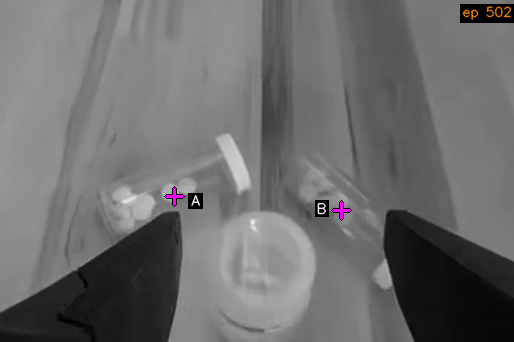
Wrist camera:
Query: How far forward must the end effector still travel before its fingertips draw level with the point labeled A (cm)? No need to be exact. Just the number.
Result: 8
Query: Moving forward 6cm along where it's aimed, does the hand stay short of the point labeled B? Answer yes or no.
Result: Yes
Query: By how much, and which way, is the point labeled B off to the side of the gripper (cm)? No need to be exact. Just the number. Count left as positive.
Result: -3
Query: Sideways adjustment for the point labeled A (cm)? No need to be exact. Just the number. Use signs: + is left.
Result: 4
